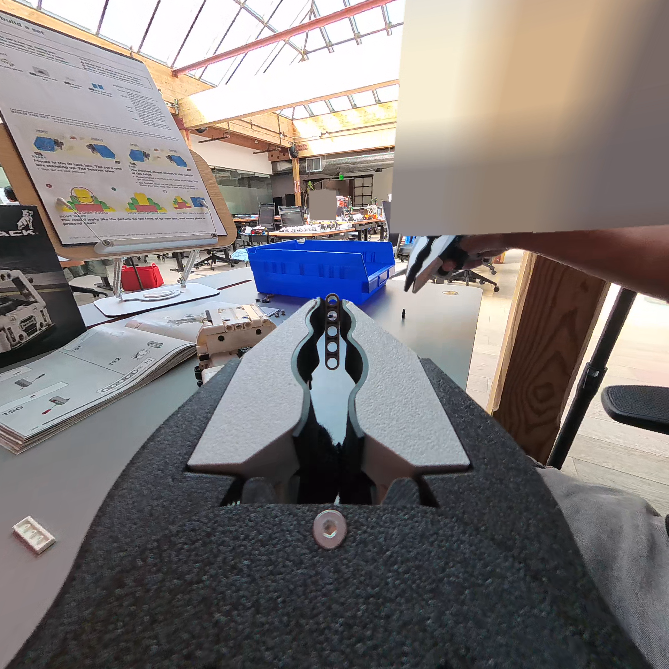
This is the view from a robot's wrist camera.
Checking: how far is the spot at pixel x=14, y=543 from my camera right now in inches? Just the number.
6.5
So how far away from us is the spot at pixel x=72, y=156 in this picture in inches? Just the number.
18.9
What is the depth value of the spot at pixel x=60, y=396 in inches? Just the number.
11.5
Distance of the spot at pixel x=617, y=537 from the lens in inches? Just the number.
11.3
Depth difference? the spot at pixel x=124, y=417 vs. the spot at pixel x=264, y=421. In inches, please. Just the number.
7.6
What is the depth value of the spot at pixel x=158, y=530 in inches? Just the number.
2.1
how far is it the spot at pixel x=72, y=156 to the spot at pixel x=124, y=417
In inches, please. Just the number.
19.9
